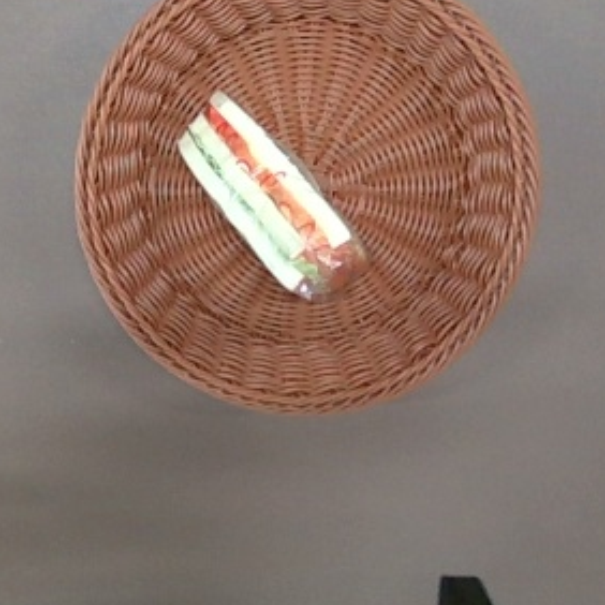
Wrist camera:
Operator: which one is shorter in length in real life, the sandwich or the basket at column 430, row 314?
Robot: The sandwich
Operator: The basket at column 430, row 314 is where the sandwich has to end up. Which way does it move, left or right?
Robot: Right
Operator: In the image, to move the basket at column 430, row 314 to the sandwich, is the direction down or up?
Robot: Up
